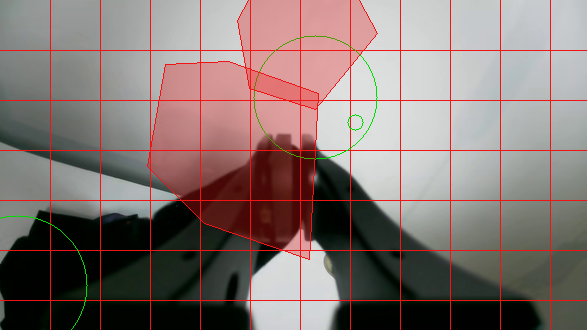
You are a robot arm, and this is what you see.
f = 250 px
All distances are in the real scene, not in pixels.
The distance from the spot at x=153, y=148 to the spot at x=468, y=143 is 73 cm.
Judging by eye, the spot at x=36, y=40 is 46 cm from the camera.
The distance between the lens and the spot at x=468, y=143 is 57 cm.
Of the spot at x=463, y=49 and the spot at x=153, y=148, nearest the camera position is the spot at x=463, y=49.
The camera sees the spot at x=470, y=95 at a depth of 50 cm.
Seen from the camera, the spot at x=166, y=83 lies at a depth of 50 cm.
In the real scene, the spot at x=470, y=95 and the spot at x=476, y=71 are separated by 5 cm, point to point.
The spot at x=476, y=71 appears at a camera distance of 48 cm.
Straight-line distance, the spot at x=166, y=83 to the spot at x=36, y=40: 24 cm.
